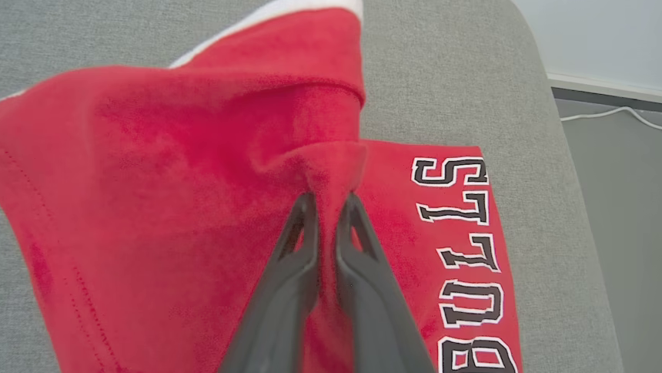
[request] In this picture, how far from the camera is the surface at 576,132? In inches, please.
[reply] 27.1 in
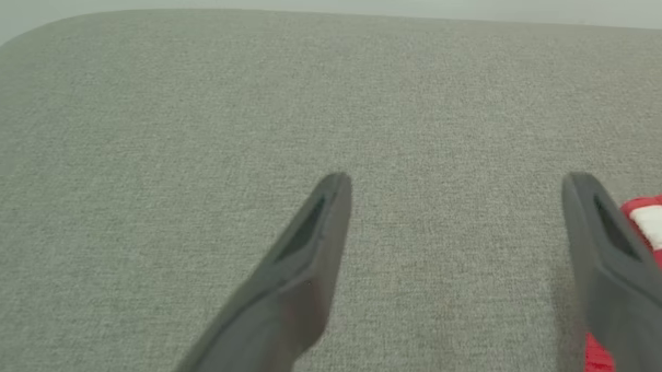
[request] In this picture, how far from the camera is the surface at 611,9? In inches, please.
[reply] 21.6 in
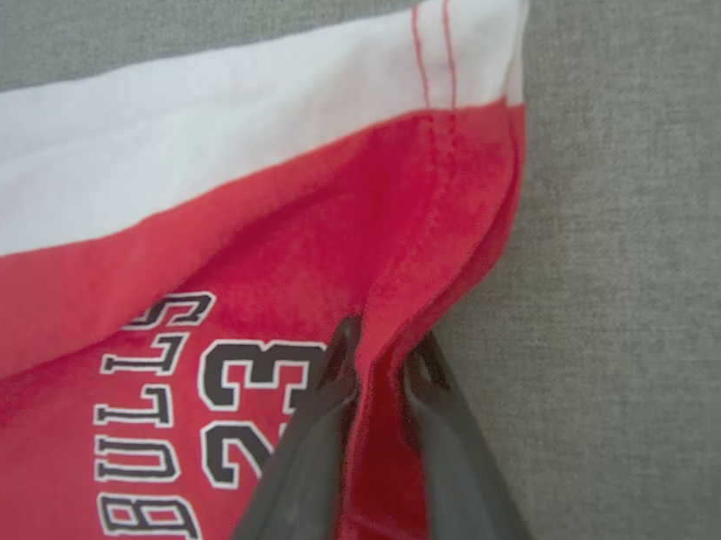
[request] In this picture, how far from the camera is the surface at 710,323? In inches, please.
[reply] 3.0 in
